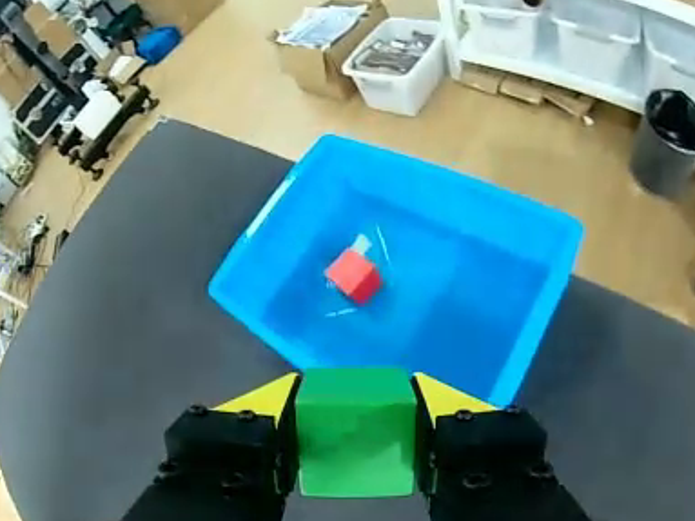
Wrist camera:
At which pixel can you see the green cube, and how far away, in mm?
(354, 440), 97 mm
